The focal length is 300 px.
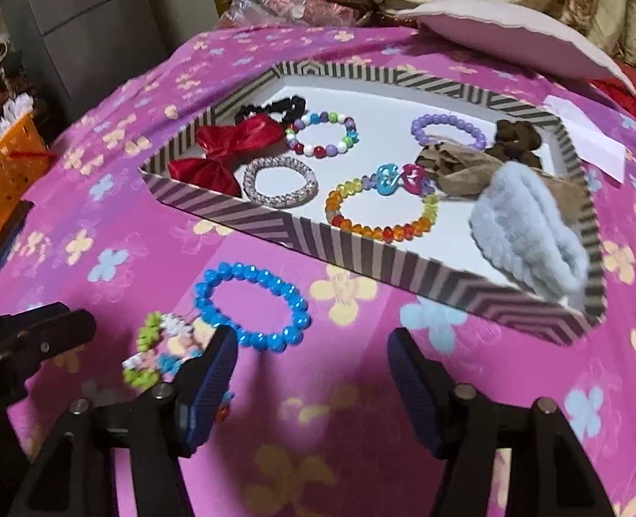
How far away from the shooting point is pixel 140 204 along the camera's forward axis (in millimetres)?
239

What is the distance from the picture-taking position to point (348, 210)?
199mm

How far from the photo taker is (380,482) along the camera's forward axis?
0.106m

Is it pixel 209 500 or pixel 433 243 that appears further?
pixel 433 243

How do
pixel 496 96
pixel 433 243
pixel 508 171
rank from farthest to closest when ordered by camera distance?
pixel 496 96 > pixel 433 243 > pixel 508 171

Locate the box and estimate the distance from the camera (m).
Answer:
(372, 257), 0.149 m

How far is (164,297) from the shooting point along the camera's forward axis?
7.00 inches

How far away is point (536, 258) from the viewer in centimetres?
12.3

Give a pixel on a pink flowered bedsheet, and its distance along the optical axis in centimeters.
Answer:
(347, 441), 12.0 centimeters

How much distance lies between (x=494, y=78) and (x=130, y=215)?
1.671ft

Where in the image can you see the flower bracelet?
(162, 350)

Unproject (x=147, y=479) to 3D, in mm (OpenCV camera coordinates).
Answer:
(-36, 48, 43)

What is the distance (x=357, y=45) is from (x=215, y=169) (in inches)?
13.61

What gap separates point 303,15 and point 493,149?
80.6 centimetres

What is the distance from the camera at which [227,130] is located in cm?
24.6

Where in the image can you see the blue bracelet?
(253,308)

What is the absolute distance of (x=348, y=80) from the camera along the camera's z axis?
0.964 ft

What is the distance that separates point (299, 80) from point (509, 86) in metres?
0.307

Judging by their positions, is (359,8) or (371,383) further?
(359,8)

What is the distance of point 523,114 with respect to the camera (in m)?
0.222

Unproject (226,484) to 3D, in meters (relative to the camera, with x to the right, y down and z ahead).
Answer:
(-0.044, 0.111, 0.111)
